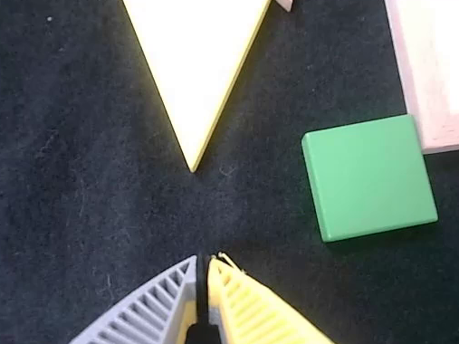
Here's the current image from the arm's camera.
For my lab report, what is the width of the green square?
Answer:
Around 35 millimetres, I'd say.
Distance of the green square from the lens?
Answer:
Its depth is about 126 millimetres.
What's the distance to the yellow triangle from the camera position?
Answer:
137 millimetres, roughly.
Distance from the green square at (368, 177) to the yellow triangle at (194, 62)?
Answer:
~67 millimetres
